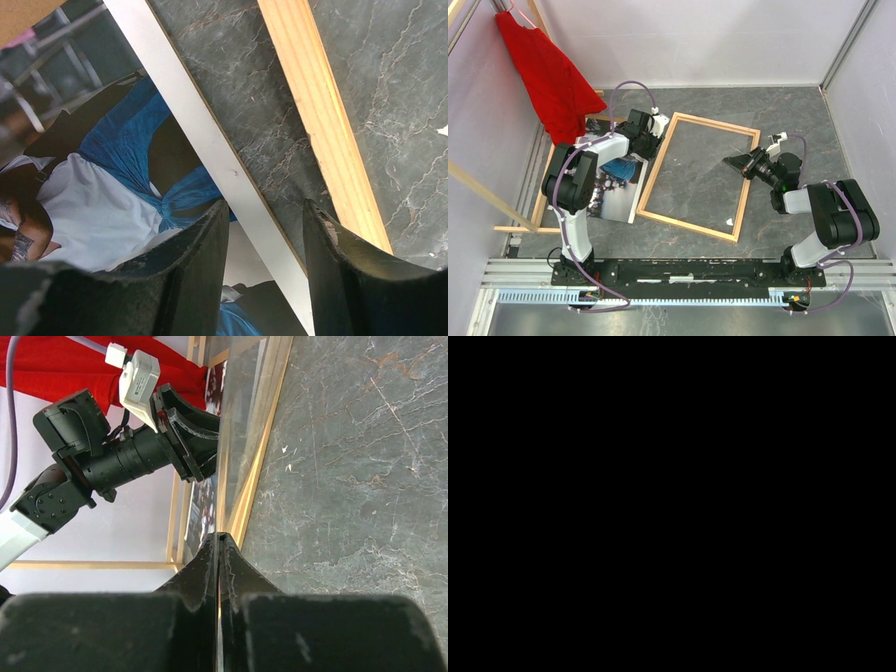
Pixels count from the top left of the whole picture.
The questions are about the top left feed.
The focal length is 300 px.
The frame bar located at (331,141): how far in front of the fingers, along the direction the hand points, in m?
Roughly 0.01 metres ahead of the tips.
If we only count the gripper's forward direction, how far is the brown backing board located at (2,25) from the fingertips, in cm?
Around 6 centimetres forward.
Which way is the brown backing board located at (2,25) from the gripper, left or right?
The answer is left.
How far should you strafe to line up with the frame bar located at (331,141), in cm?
About 3 centimetres right.
